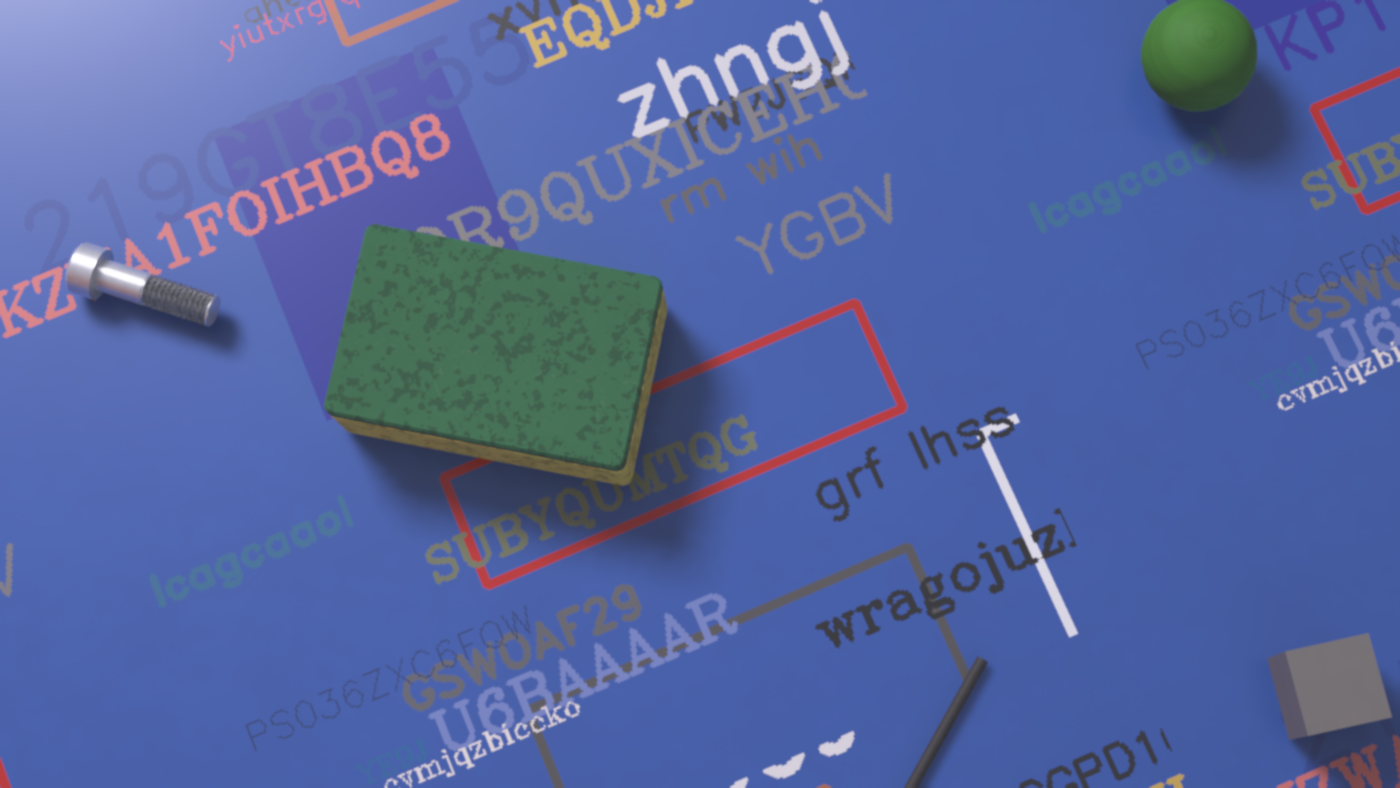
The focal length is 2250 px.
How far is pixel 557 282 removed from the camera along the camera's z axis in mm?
758

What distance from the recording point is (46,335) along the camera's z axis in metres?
0.799

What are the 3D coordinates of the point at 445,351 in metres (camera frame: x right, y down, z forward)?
(-0.086, -0.014, 0.755)

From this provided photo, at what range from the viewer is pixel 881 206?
798mm

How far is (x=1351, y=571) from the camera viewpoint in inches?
30.18

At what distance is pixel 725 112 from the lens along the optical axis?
0.807 metres

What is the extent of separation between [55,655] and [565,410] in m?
0.199

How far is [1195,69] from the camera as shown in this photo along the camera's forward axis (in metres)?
0.766

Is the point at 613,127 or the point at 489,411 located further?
the point at 613,127

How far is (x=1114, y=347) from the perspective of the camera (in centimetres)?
78.5

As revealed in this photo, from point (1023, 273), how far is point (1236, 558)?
0.403 feet

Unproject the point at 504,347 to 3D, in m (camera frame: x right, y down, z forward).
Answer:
(-0.066, -0.016, 0.755)

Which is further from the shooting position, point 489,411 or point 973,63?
point 973,63

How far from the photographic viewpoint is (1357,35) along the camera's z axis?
80.4cm

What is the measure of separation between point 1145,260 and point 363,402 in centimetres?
27.7

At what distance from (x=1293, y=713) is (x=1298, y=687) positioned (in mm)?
14

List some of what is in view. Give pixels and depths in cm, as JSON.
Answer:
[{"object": "bolt", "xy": [136, 286], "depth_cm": 78.6}, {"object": "ball", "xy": [1199, 54], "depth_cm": 76.5}]
